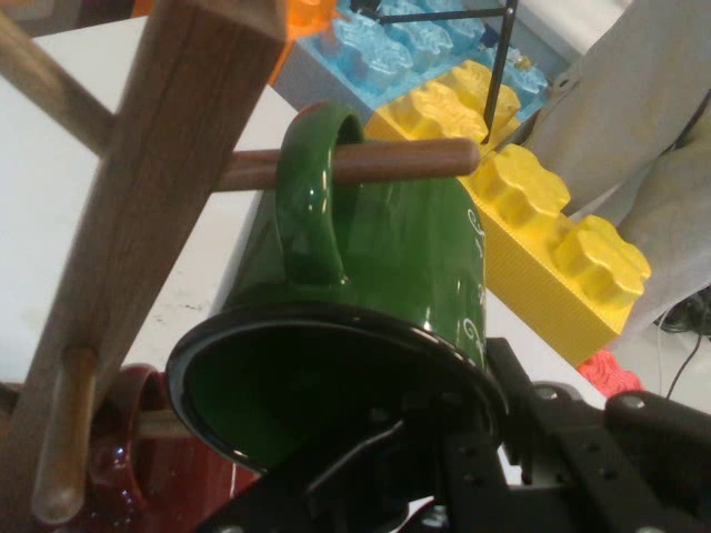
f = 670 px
Say the depth of the brown mug tree @ (143,223). Answer in centimeters. No need to be exact.
approx. 15 cm
Say the depth of the point at (690,156). Answer in centimeters. No need to be exact.
approx. 88 cm
Say the depth of the green mug @ (378,254). Answer in centimeters. No need to be exact.
approx. 15 cm
Say the depth of the point at (121,491). Answer in centimeters. No need to be exact.
approx. 23 cm
Say the depth of the point at (280,37). Answer in centimeters. No need to be exact.
approx. 12 cm
Say the depth of the point at (160,30). Answer in centimeters. No need to be exact.
approx. 12 cm
What is the depth value of the point at (234,433) (centimeters)? No need to be exact.
approx. 19 cm
The point at (68,83) or the point at (441,83), farther from camera?
the point at (441,83)
